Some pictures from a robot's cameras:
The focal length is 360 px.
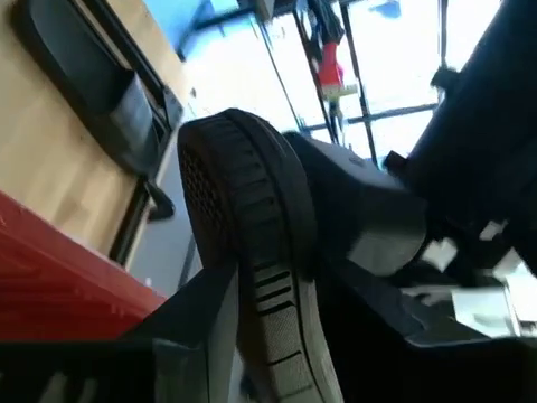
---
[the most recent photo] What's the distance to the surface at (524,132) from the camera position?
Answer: approx. 14.9 centimetres
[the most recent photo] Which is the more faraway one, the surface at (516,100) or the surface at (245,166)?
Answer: the surface at (516,100)
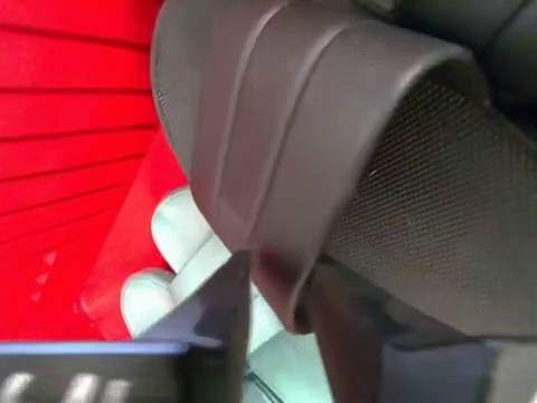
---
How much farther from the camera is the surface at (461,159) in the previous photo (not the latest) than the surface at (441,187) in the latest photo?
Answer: 4.2 centimetres
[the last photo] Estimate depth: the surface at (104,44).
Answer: approx. 19.2 centimetres
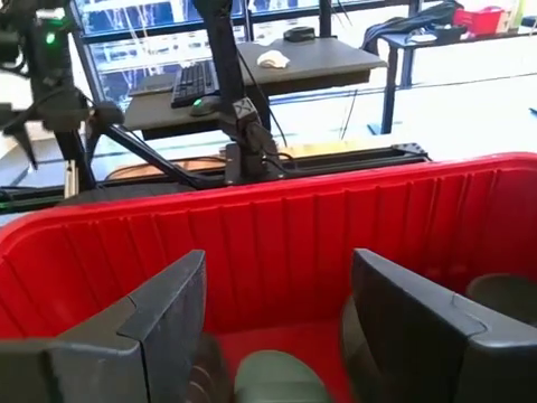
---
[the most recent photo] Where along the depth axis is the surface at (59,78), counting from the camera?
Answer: approx. 45.9 centimetres
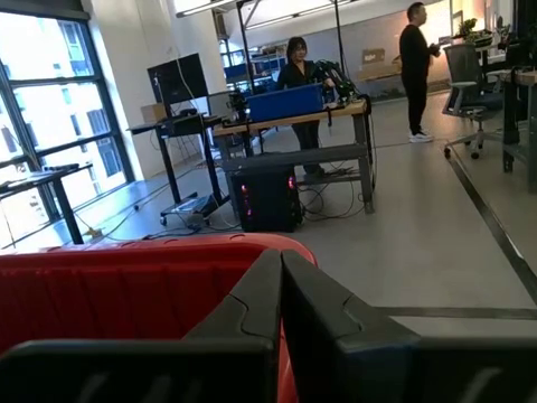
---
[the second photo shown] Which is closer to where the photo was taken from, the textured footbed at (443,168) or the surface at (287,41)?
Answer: the surface at (287,41)
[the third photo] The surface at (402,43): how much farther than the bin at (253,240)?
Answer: approx. 180.0 centimetres
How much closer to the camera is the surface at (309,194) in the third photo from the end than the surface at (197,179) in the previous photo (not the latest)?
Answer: 64.8 centimetres
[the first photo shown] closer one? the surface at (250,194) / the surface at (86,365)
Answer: the surface at (86,365)
